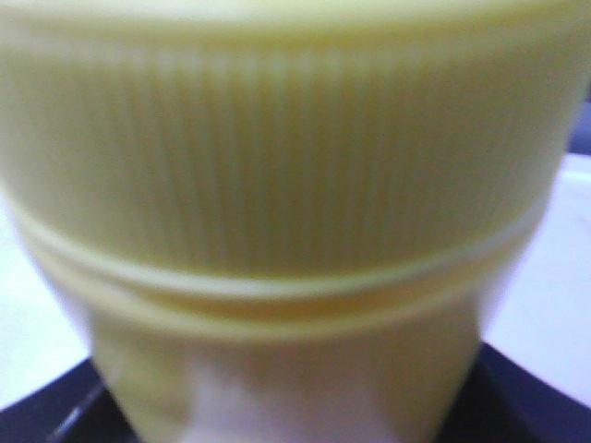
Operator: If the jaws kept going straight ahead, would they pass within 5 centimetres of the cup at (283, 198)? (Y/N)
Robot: Y.
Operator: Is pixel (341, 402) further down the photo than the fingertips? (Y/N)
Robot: Y.
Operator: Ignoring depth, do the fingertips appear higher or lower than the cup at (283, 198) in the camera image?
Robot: Lower.
